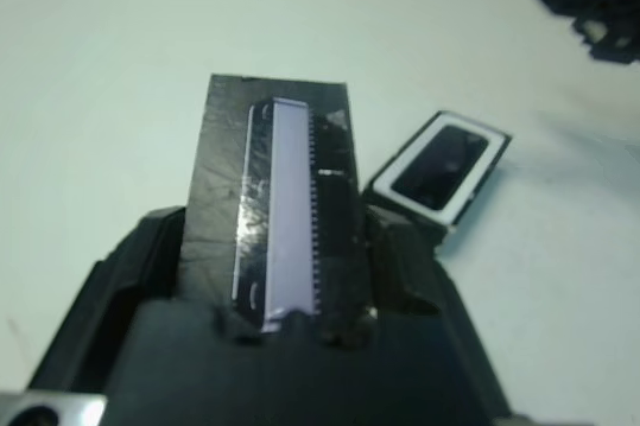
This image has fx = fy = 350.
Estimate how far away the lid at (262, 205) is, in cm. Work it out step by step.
Real span ~ 4.9 cm
Edge pixels: (189, 200), (363, 214)
Span in the image = sqrt((363 - 189)**2 + (214 - 200)**2) = 175 px
Depth = focal length * real span / span in the image = 350 * 4.9 / 175 = 9.8 cm
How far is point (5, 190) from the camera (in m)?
0.197
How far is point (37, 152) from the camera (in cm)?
21.9
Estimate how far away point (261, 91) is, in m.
0.122
